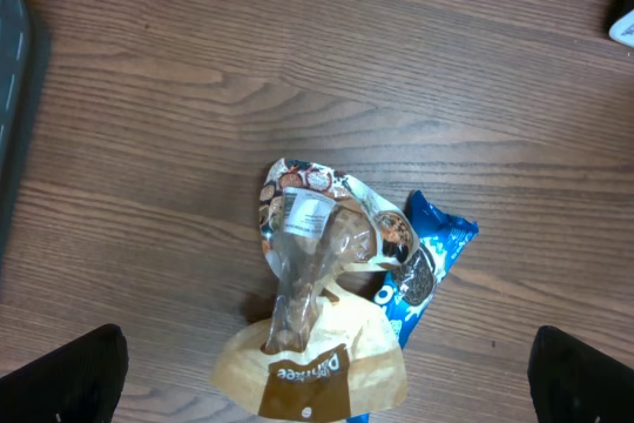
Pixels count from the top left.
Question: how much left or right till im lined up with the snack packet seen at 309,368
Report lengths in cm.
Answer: Should be 1 centimeter left.

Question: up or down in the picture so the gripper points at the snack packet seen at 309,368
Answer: Move down in the image.

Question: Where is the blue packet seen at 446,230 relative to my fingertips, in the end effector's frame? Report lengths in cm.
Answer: Go 10 centimeters right, 7 centimeters down and 19 centimeters forward.

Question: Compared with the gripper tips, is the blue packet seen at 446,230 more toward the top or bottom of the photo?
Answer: The blue packet seen at 446,230 is nearer the top of the photo than the gripper tips.

